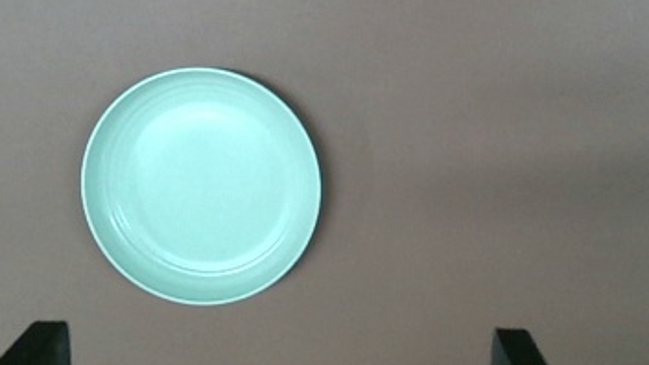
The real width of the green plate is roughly 19.8 centimetres.
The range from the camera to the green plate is 60.5 centimetres.
